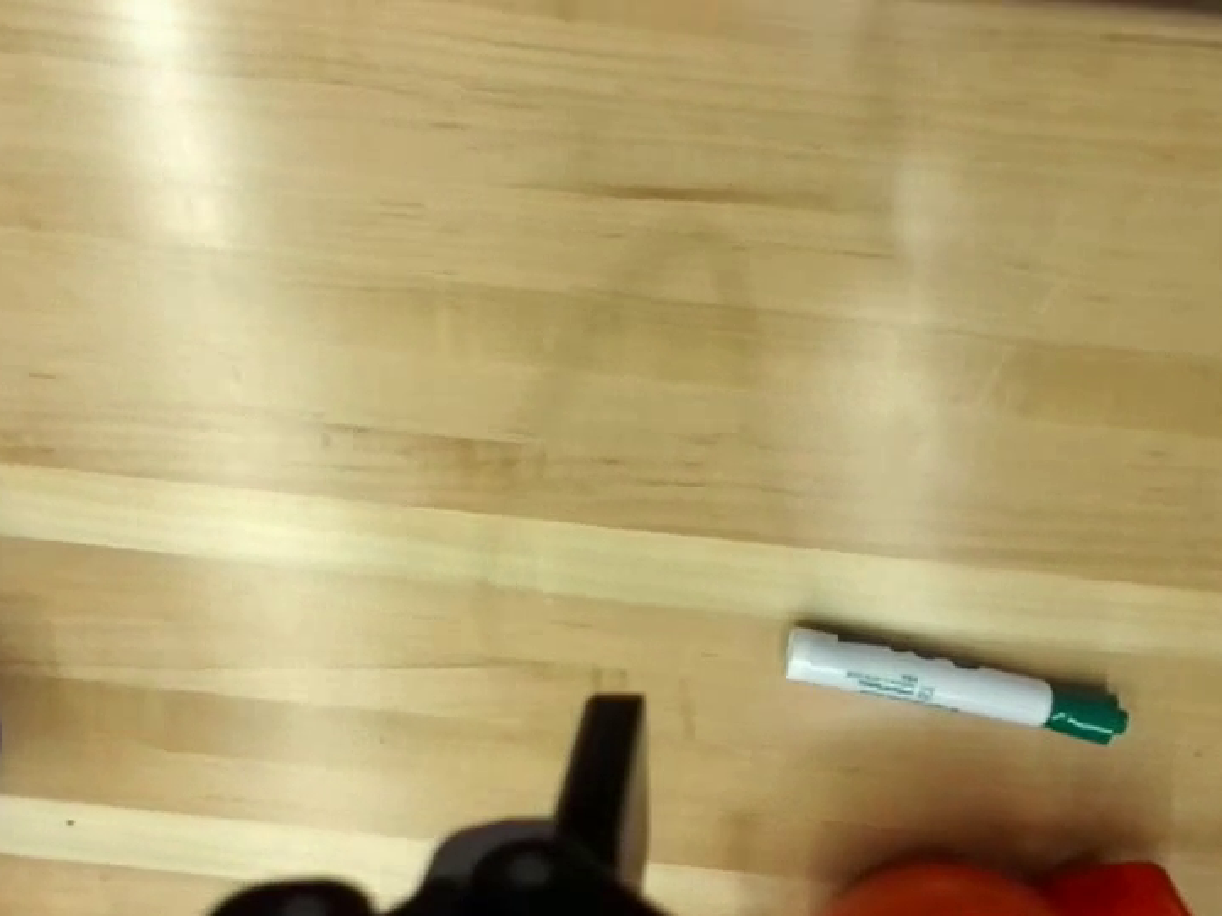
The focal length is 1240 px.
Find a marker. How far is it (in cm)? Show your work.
Position in the image: (889, 673)
Endpoints: (786, 651), (1128, 723)
Size in the image = √((1128 − 786)² + (723 − 651)²) = 349 px
Real size ≈ 12.0 cm
Distance = focal length × real size ÷ size in the image = 1240 × 12.0 ÷ 349 = 42.6 cm
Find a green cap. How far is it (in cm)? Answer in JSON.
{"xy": [1085, 707], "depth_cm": 42.2}
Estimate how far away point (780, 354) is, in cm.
39.9
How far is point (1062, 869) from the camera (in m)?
0.47
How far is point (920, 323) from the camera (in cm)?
39.4
